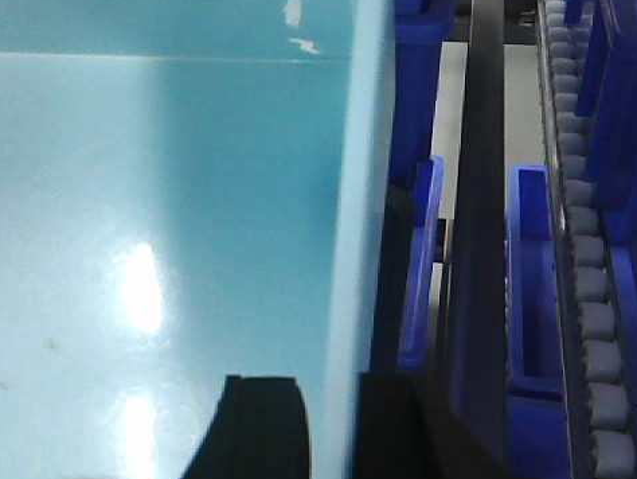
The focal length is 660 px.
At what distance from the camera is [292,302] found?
23.1 centimetres

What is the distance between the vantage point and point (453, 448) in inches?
3.56

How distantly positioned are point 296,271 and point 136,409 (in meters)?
0.070

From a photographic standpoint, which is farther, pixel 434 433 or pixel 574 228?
pixel 574 228

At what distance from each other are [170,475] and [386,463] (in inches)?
5.48

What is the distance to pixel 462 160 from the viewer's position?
569mm

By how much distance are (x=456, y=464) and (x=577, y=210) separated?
1.816 ft

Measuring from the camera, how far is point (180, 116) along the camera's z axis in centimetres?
23.7

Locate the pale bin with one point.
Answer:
(133,289)

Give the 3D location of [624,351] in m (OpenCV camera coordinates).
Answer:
(0.217, 0.080, 0.478)

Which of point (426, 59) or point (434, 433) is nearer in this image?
point (434, 433)

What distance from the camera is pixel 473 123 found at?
0.606 meters

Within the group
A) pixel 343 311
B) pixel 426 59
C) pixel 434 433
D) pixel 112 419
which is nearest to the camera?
pixel 434 433

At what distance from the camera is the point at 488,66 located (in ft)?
2.239

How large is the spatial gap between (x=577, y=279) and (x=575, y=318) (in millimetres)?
38

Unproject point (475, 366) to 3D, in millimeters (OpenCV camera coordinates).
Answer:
(100, 81, 427)

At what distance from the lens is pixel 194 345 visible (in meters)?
0.229

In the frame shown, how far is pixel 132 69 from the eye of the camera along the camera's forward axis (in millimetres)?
240
